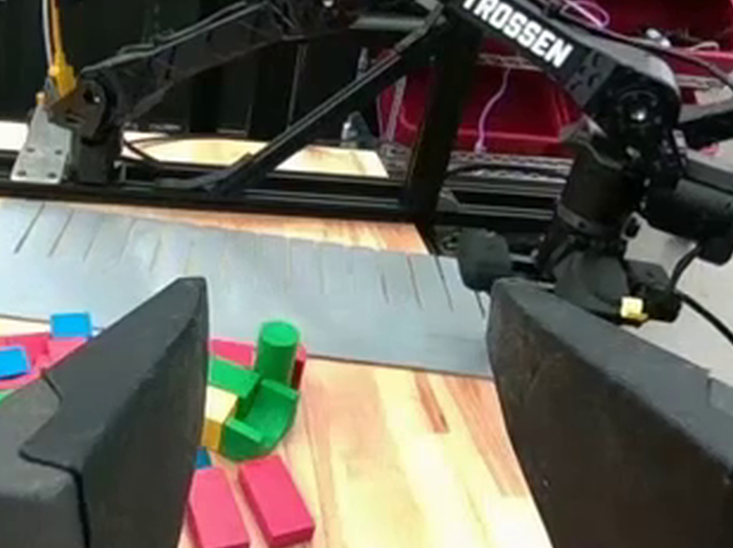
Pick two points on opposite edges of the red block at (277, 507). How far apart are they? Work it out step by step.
Physical size ≈ 6.1 cm
Edge pixels: (255, 461), (296, 544)
Apparent size = √((296 − 255)² + (544 − 461)²) = 93 px
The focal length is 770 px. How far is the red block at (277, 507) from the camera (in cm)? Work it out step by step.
Distance from the camera = focal length × physical size ÷ apparent size = 770 × 6.1 ÷ 93 = 50.5 cm
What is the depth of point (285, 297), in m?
0.711
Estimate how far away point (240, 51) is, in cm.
72.5
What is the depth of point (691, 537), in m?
0.062
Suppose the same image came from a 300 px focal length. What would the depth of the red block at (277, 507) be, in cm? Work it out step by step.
Distance from the camera = focal length × physical size ÷ apparent size = 300 × 6.1 ÷ 93 = 19.7 cm
